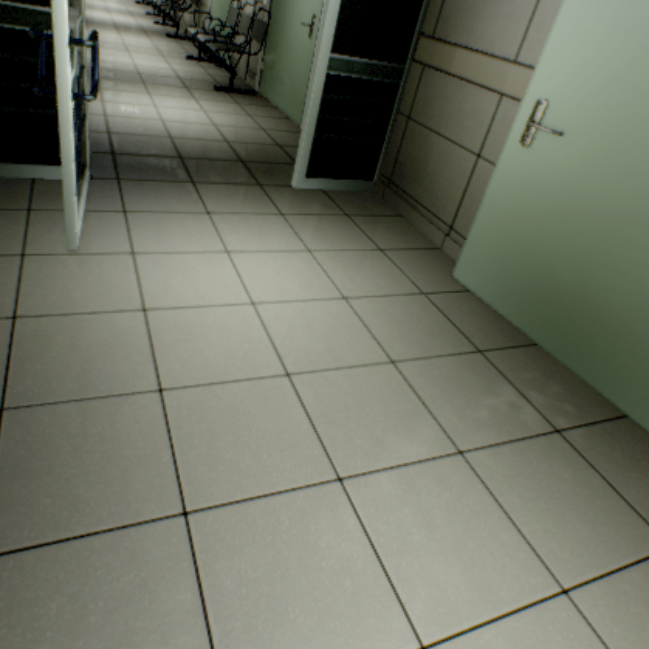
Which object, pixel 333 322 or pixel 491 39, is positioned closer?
pixel 333 322

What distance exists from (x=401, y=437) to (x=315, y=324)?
0.70 metres

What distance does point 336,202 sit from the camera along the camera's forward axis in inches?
144

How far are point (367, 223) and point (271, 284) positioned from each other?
1187mm

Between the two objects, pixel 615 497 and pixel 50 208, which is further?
pixel 50 208

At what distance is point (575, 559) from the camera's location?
164 cm

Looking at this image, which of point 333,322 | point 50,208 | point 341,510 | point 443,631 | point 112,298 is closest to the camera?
point 443,631

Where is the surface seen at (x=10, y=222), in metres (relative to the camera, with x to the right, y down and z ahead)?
(-1.65, -0.54, 2.47)

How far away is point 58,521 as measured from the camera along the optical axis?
1.35 m

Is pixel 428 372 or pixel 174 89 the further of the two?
pixel 174 89

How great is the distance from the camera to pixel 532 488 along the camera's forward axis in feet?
6.02

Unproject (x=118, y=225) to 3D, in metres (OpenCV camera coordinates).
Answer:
(-1.16, -0.57, 2.69)

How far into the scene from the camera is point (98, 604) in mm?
1219

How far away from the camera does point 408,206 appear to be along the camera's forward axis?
3638 mm

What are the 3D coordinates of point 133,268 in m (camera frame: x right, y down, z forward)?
(-0.94, -0.28, 2.38)

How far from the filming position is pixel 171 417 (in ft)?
5.61

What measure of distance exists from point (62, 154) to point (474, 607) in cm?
228

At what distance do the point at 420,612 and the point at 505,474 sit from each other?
65 cm

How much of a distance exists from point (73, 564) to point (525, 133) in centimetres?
250

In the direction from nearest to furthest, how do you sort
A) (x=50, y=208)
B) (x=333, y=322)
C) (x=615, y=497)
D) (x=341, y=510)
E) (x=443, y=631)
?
(x=443, y=631), (x=341, y=510), (x=615, y=497), (x=333, y=322), (x=50, y=208)

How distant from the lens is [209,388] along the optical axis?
1.86 meters

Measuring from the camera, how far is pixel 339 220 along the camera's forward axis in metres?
3.39

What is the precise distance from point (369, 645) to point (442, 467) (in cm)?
67
